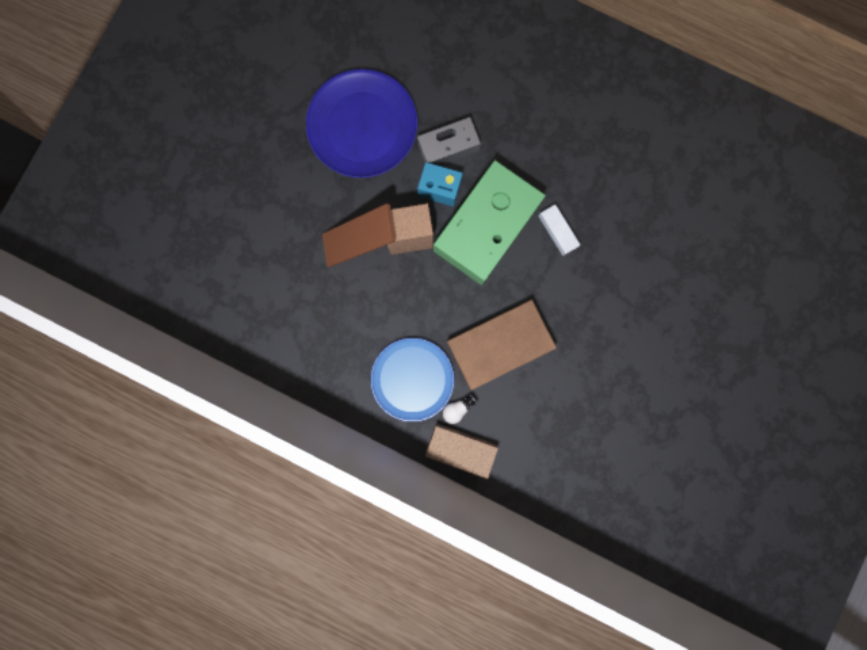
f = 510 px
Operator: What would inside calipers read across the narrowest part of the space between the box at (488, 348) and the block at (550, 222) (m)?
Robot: 0.124
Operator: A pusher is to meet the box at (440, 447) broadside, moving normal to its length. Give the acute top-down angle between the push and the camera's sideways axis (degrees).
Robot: 69
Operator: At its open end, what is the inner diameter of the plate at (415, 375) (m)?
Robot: 0.168
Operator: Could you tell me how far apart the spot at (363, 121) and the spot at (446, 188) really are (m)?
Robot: 0.244
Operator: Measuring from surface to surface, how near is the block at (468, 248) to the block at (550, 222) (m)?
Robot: 0.013
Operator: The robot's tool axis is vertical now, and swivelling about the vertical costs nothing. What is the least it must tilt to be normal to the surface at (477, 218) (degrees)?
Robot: 0
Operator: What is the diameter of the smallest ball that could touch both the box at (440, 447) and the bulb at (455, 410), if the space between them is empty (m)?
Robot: 0.012
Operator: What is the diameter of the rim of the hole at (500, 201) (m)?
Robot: 0.038
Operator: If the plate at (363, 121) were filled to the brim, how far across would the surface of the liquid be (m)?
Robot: 0.232
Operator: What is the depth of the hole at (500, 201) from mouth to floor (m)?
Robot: 0.014
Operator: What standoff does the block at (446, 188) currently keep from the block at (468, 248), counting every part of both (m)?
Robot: 0.021
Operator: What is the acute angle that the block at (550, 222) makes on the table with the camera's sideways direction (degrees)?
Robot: 59
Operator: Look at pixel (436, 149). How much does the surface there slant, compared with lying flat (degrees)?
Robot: 1
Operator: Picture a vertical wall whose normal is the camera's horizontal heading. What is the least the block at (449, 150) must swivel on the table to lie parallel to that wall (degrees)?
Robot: 21
